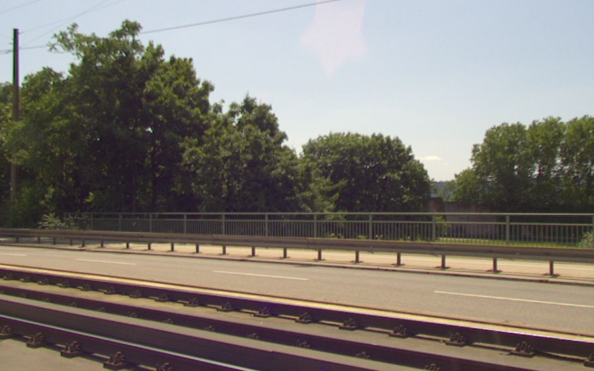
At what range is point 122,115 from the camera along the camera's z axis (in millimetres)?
33272

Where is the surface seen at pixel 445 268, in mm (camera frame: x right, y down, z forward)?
(4001, 2178, 18113)

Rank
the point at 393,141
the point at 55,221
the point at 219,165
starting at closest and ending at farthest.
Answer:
the point at 219,165 < the point at 55,221 < the point at 393,141

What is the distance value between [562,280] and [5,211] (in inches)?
1379

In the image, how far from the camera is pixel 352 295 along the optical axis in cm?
1206

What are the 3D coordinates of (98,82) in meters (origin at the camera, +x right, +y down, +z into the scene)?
(-10.36, -5.21, 33.85)

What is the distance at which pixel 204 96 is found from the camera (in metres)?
36.0

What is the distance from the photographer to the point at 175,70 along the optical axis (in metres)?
35.8

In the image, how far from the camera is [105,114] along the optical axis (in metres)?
32.9

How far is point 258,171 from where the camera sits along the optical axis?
31.6m

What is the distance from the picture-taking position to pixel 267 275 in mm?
16570

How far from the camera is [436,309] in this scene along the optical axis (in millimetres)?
10333

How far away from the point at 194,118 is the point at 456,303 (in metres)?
24.7

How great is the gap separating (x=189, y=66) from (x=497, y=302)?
3026cm

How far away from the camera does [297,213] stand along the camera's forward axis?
31.0 metres

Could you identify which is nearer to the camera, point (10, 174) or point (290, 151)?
point (290, 151)

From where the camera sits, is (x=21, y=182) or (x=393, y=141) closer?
(x=21, y=182)

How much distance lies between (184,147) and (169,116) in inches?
73.1

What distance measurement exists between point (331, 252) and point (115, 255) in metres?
9.55

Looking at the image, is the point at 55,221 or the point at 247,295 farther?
the point at 55,221

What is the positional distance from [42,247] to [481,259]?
869 inches

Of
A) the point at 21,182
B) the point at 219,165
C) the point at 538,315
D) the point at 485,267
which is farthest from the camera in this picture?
the point at 21,182

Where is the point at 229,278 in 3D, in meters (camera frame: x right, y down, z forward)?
(-1.61, 2.14, 15.58)
